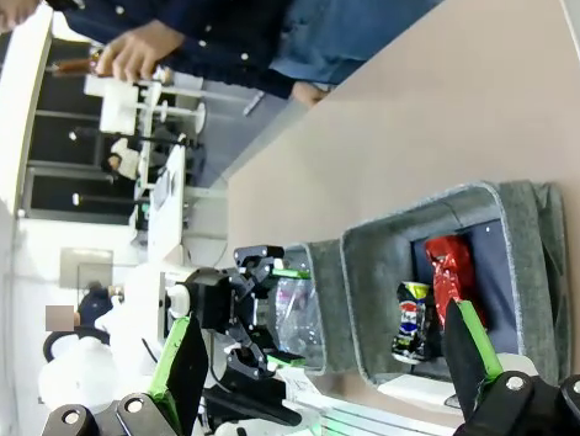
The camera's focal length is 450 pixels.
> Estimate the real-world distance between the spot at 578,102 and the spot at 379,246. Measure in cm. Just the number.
33
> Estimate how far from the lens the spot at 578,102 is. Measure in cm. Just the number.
39
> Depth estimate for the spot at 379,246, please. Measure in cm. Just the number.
62
